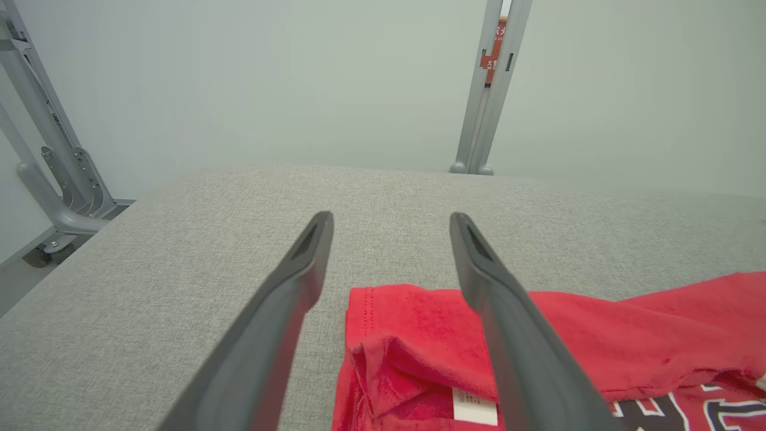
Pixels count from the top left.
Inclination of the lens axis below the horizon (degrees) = 38
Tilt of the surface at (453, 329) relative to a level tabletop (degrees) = 13
